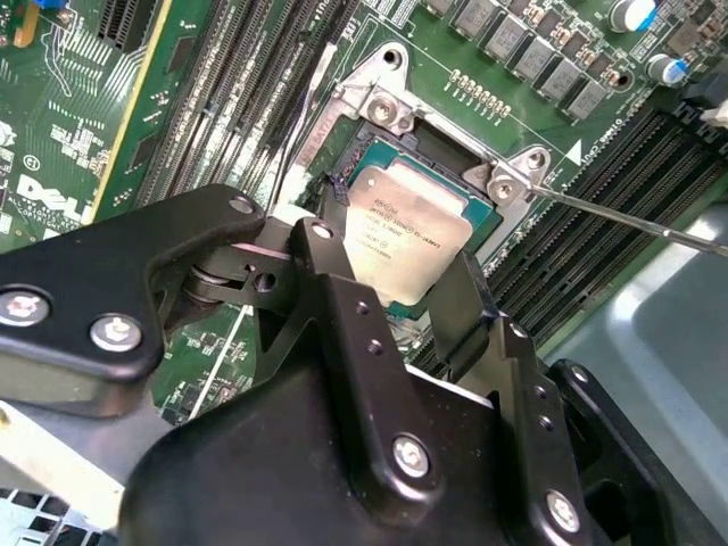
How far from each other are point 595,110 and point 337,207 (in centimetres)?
8.5

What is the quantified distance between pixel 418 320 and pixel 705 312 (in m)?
0.095

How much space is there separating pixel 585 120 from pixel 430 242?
6.1cm

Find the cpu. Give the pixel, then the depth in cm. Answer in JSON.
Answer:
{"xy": [410, 222], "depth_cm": 14.9}

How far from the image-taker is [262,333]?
0.359 ft

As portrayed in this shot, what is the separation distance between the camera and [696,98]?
0.122m

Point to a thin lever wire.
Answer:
[626,217]

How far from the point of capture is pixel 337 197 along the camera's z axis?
0.139 metres

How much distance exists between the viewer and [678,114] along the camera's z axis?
0.124 metres

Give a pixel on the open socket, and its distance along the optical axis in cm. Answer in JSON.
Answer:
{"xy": [381, 108], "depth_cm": 13.3}

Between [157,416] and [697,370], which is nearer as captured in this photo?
[157,416]

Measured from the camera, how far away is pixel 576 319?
0.580 ft

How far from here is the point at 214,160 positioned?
142 mm

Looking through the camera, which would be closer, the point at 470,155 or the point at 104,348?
the point at 104,348

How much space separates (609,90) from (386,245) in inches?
3.24

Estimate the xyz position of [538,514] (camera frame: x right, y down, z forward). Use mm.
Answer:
(26, 36, 66)

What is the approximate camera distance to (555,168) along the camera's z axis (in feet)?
0.480

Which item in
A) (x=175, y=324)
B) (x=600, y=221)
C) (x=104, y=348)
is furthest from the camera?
(x=600, y=221)

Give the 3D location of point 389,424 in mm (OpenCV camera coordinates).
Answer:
(4, 23, 66)

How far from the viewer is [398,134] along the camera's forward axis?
13.9cm
